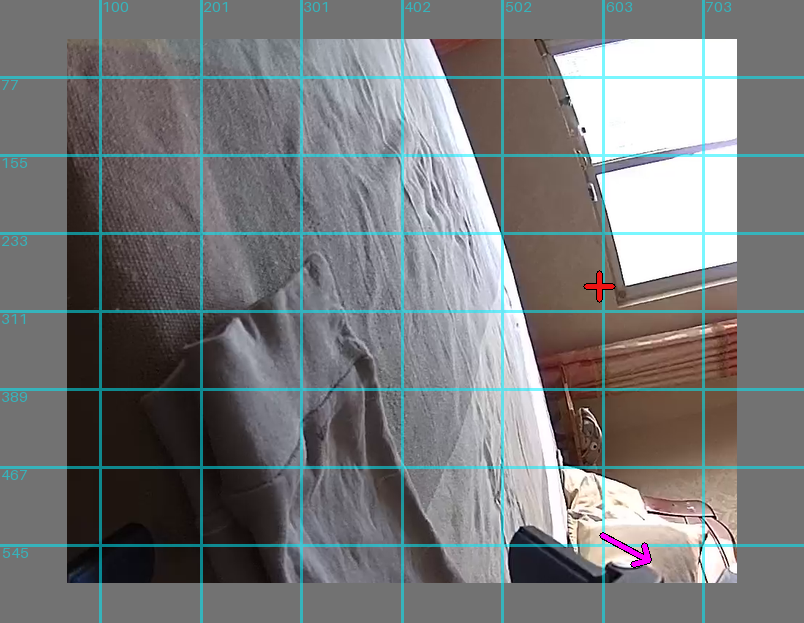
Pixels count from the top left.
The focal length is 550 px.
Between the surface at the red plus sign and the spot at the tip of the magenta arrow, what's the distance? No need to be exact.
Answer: Roughly 1.7 m
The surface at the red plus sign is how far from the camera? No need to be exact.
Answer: Roughly 2.7 m
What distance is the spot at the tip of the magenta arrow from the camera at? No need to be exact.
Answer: Roughly 1.3 m
